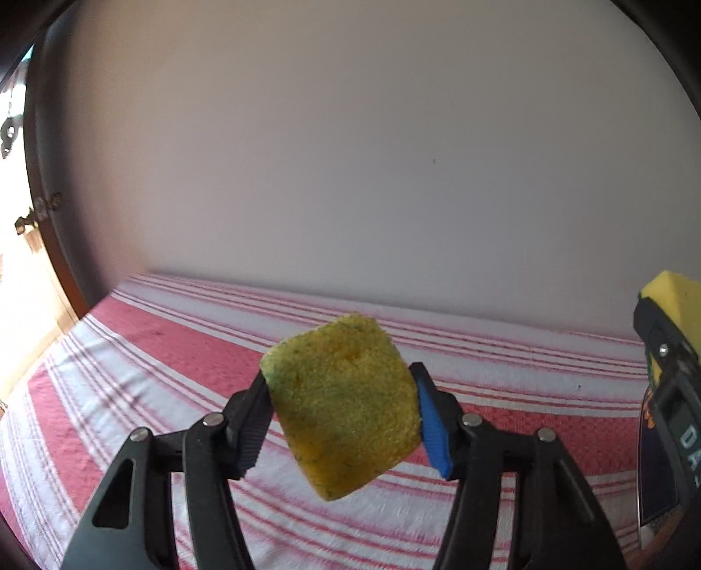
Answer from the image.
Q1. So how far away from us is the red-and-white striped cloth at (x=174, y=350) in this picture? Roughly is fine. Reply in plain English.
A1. Relative to the camera, the red-and-white striped cloth at (x=174, y=350) sits at a depth of 22 cm.

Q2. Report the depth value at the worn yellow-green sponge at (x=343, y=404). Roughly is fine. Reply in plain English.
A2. From the lens, the worn yellow-green sponge at (x=343, y=404) is about 9 cm away.

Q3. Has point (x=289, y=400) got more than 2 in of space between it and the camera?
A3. Yes.

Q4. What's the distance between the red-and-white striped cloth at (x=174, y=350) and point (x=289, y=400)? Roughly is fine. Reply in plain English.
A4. The distance of the red-and-white striped cloth at (x=174, y=350) from point (x=289, y=400) is about 18 cm.

